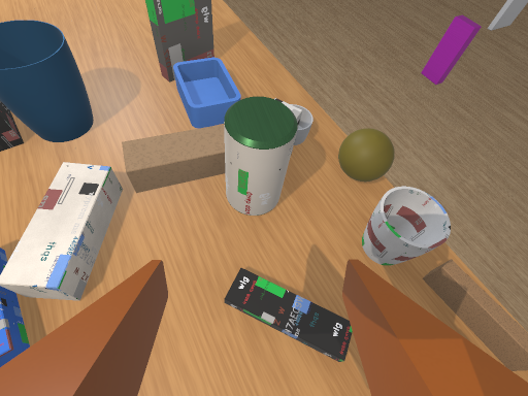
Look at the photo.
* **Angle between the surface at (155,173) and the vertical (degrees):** 0 degrees
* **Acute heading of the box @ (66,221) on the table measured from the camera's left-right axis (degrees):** 87 degrees
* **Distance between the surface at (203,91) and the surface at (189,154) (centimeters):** 16.2 cm
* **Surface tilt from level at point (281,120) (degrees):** 0 degrees
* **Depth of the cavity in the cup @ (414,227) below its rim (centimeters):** 6.6 cm
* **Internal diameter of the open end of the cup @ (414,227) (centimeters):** 6.1 cm
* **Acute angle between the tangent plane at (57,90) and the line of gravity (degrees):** 3 degrees
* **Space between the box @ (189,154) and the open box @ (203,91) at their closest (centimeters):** 4.1 cm
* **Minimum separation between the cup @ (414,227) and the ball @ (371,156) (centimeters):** 4.4 cm
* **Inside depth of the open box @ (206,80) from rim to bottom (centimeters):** 3.0 cm
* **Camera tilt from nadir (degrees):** 33 degrees
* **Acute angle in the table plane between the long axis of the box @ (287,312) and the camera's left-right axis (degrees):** 25 degrees
